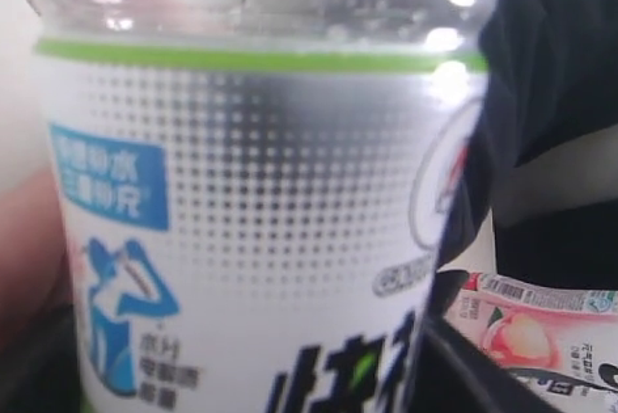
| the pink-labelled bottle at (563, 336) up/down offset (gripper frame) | Down: 17 cm. |
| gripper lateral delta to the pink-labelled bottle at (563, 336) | Right: 20 cm. |
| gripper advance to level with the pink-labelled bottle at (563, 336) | 26 cm. |
